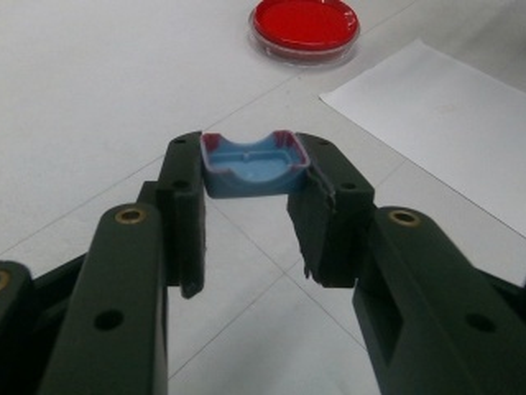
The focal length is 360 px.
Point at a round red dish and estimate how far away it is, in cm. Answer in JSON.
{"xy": [304, 25], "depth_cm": 25.5}
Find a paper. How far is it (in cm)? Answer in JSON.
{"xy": [479, 132], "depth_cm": 21.2}
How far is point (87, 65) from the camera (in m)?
0.246
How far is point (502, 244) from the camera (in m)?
0.168
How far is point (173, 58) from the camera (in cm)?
25.2
